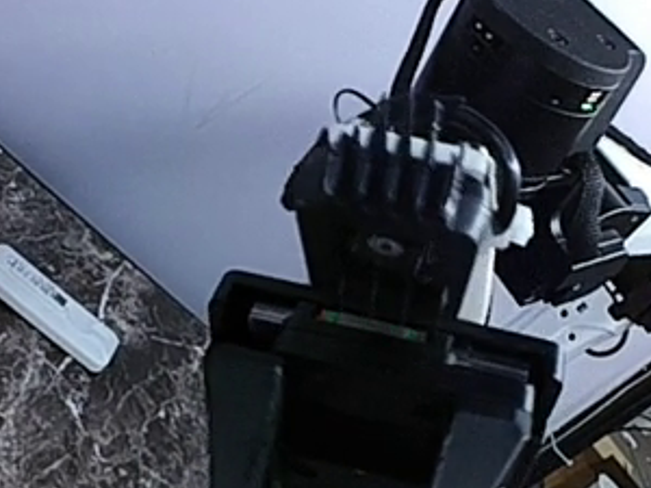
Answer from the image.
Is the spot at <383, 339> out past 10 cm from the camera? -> yes
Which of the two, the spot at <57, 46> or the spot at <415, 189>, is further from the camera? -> That's the spot at <57, 46>.
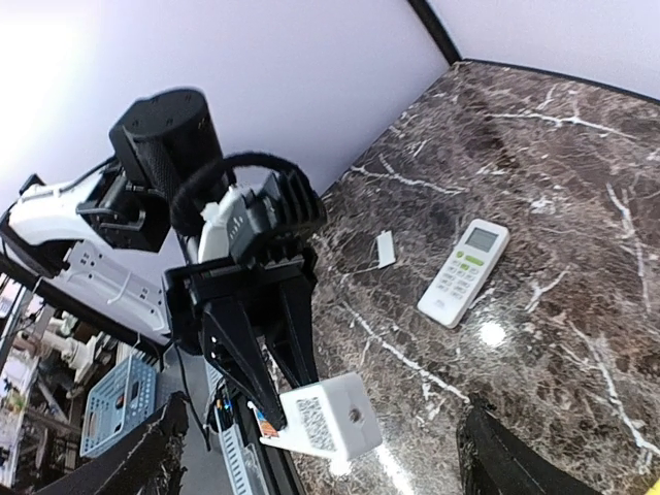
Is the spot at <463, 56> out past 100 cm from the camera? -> no
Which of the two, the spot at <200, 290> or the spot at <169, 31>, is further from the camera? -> That's the spot at <169, 31>.
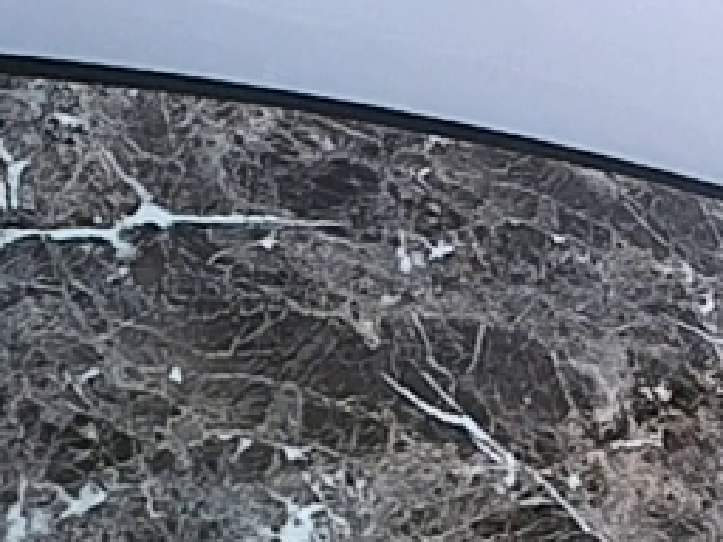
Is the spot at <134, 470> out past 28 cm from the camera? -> yes
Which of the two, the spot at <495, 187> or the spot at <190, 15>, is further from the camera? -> That's the spot at <495, 187>.
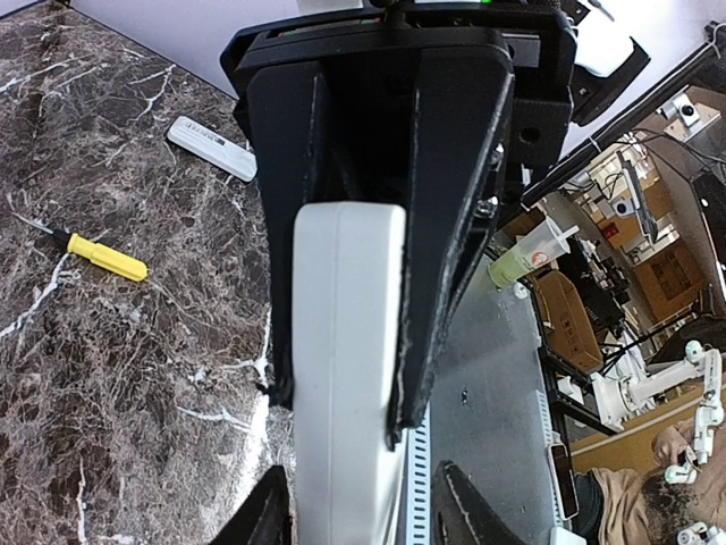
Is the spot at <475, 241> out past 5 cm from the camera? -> yes
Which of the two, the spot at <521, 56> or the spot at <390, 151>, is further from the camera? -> That's the spot at <390, 151>.
